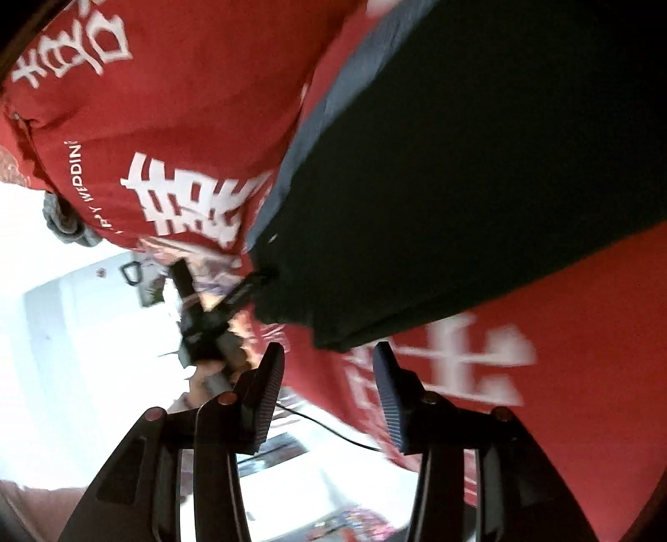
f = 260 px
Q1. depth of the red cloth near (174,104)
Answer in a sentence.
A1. The depth is 0.220 meters.

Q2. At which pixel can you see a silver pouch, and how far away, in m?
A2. I don't see any silver pouch in this image.

